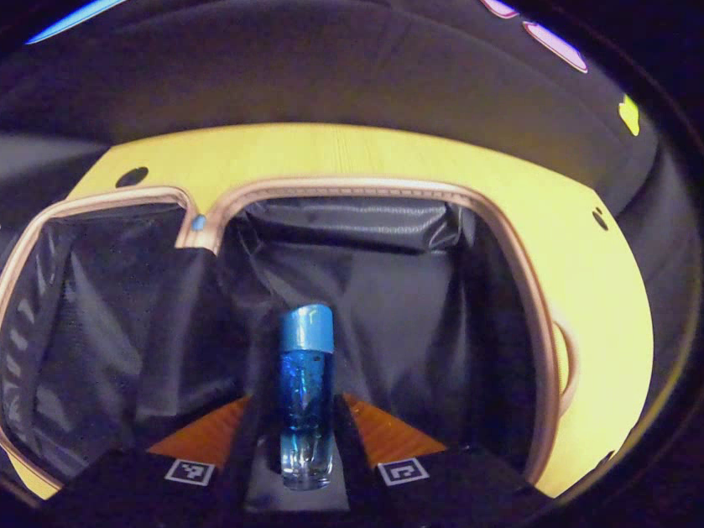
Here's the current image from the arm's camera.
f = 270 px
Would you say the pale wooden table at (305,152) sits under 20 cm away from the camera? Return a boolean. False
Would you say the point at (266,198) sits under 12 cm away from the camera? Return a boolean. False
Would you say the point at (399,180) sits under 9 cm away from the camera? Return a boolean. False
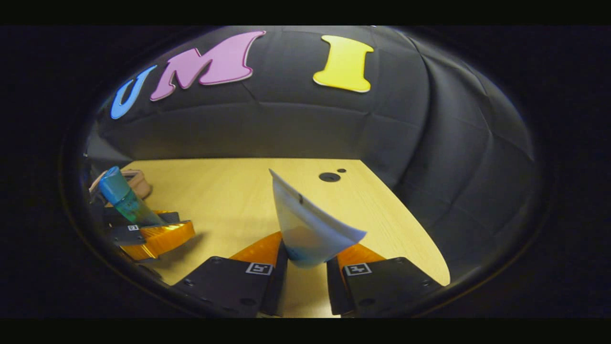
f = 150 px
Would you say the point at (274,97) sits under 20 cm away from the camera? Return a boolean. False
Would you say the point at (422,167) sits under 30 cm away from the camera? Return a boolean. False
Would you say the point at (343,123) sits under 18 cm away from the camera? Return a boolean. False
